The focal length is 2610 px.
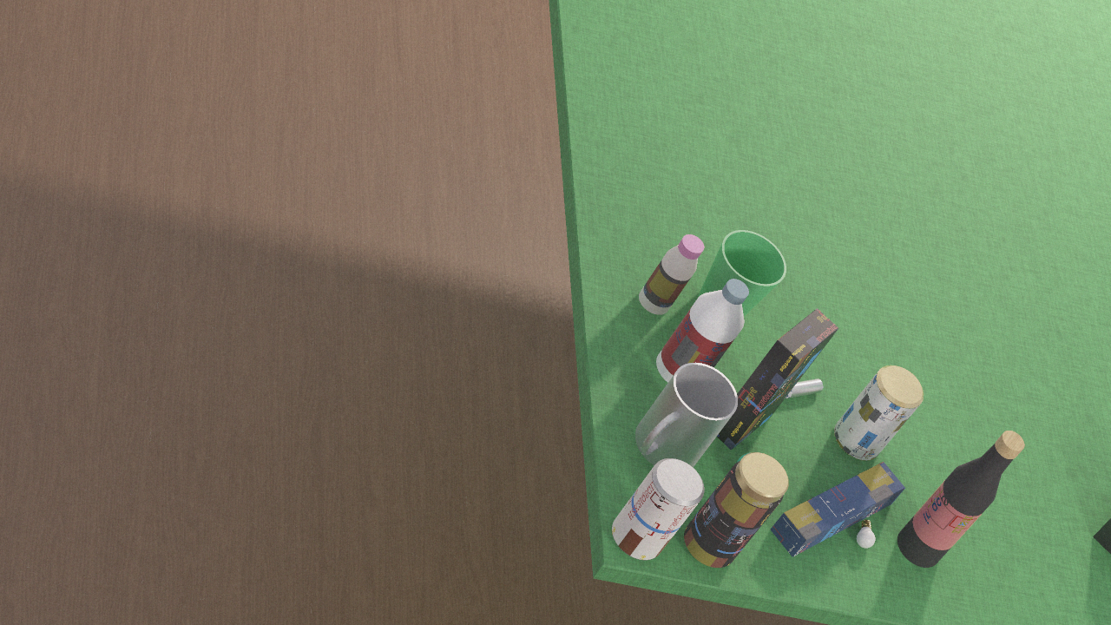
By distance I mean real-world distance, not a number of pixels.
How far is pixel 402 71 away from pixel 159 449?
0.998 m

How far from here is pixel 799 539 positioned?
3136 mm

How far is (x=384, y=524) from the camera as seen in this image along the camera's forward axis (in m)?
3.893

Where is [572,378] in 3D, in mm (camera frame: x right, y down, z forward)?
(27, 108, 4236)

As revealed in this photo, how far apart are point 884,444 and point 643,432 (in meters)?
0.335

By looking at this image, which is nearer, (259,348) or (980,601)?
(980,601)

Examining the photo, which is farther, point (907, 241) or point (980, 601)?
point (907, 241)

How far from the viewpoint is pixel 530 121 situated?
458.6 cm

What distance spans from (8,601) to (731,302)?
110.9 cm

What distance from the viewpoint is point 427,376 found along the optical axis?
161.92 inches

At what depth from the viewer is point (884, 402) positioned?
3.226 metres

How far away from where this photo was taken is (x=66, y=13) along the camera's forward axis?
4294mm

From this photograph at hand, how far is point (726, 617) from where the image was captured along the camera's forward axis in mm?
4049

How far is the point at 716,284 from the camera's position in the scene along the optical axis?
3319 millimetres

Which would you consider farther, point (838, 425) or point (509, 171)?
point (509, 171)

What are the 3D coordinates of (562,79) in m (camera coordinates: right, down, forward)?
(0.010, -0.316, 3.541)

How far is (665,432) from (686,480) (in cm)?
13.9
